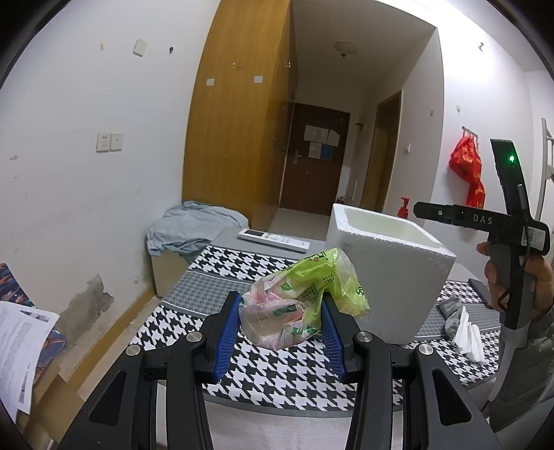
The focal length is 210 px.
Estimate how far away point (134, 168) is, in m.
0.905
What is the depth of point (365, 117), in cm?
292.3
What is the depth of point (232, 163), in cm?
142.1
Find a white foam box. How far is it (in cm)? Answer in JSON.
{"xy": [402, 268], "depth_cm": 22.8}
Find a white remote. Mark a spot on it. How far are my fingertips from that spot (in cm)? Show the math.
Where the fingertips would meet: pixel (278, 296), depth ≈ 13.1 cm
White remote: pixel (287, 242), depth ≈ 55.8 cm
Forward = object depth - fingertip depth = 55.8 - 13.1 = 42.7 cm
Right of the fingertips ≈ 2.4 cm
Down from the fingertips ≈ -3.0 cm
Straight-line distance = sqrt(forward^2 + right^2 + down^2) = sqrt(42.7^2 + 2.4^2 + (-3.0)^2) = 42.9 cm
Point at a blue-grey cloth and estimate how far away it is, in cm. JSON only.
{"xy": [193, 224], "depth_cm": 125.8}
